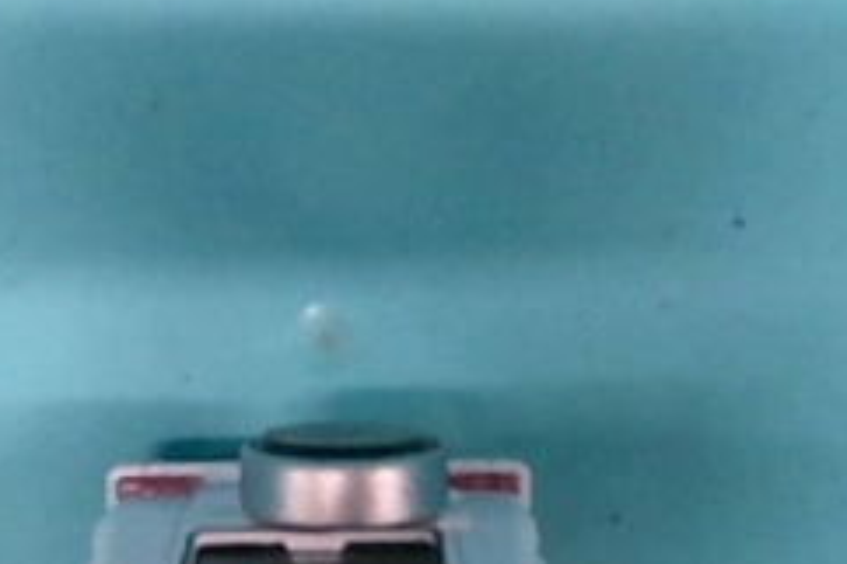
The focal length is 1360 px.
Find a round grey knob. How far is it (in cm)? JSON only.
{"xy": [344, 474], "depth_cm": 13.5}
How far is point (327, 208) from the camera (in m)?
0.163
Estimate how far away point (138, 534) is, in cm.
13.7
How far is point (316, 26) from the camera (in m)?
0.155
